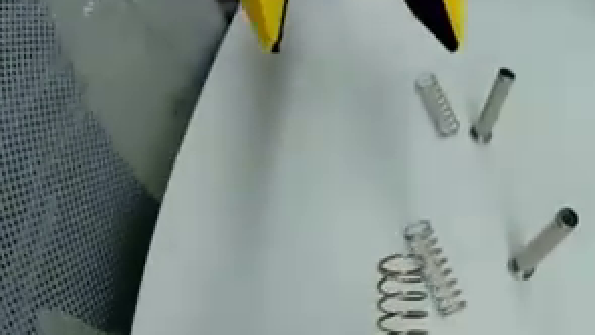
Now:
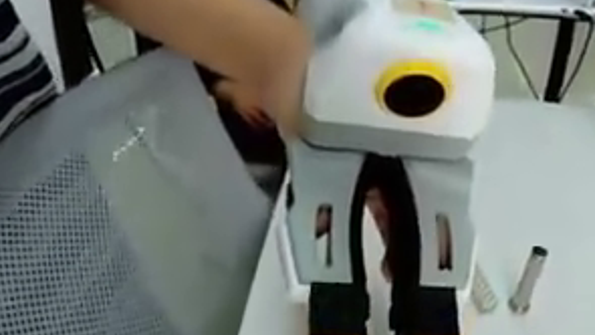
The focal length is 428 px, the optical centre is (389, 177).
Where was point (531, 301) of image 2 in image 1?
[494, 130]
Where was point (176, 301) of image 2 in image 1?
[117, 112]
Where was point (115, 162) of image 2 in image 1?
out of view
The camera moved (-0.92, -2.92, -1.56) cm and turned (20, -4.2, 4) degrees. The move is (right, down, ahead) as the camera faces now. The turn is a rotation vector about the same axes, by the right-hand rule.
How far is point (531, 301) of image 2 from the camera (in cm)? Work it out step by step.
Same point in image 1: (494, 130)
Lens distortion: too large to triangulate
Depth ≈ 30.4 cm
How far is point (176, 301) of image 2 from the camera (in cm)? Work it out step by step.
Same point in image 1: (117, 112)
Lens distortion: too large to triangulate
Depth ≈ 24.4 cm
